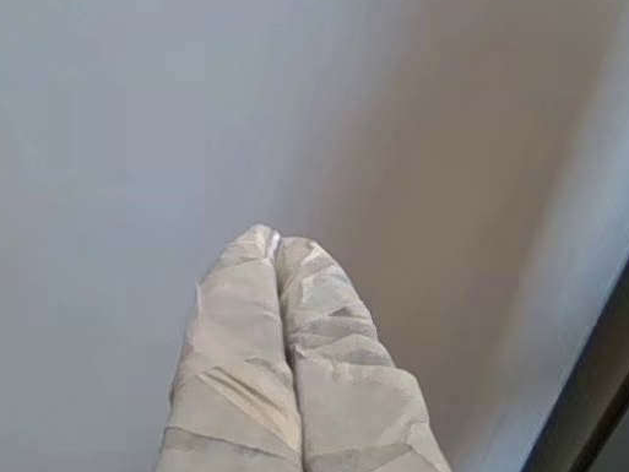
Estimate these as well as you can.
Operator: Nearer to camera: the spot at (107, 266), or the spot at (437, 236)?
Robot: spot at (107, 266)
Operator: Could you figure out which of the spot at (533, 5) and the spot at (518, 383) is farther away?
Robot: spot at (518, 383)
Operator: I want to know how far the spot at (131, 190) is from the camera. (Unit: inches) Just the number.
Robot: 10
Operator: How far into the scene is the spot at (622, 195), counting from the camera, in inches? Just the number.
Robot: 19
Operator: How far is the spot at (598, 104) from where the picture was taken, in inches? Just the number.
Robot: 16
